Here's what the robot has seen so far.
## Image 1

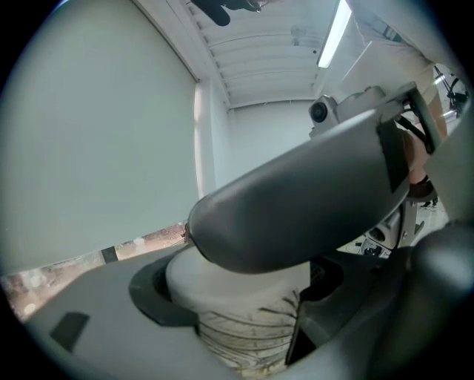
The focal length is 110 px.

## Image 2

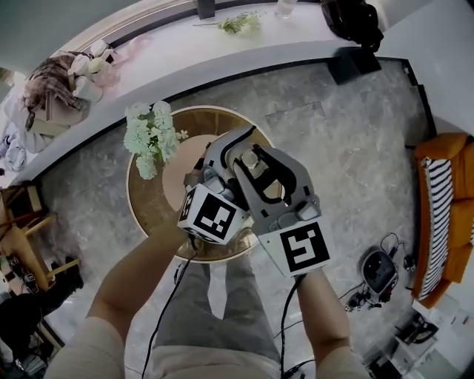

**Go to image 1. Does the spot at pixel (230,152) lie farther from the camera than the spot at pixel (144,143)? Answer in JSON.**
{"answer": true}

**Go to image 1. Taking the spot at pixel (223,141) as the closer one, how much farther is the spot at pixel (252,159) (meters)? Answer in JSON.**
{"answer_m": 0.52}

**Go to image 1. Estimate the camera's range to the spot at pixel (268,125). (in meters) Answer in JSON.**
{"answer_m": 2.16}

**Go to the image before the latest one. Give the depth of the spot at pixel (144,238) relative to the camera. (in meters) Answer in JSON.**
{"answer_m": 0.70}

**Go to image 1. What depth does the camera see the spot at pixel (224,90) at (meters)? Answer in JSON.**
{"answer_m": 1.75}

